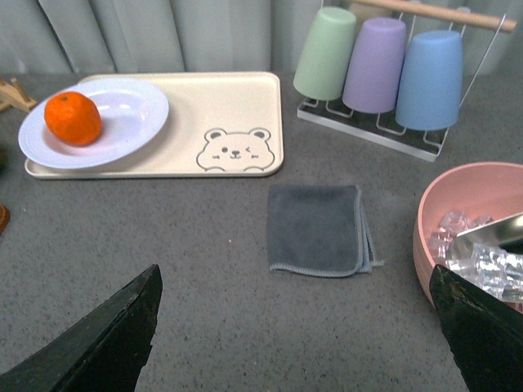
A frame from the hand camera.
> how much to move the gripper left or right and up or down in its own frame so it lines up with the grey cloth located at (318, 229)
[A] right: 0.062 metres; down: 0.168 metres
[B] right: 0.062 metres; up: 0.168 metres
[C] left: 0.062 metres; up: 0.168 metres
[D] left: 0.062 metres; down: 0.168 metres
A
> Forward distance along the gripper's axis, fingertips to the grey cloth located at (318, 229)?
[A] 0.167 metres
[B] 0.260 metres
B
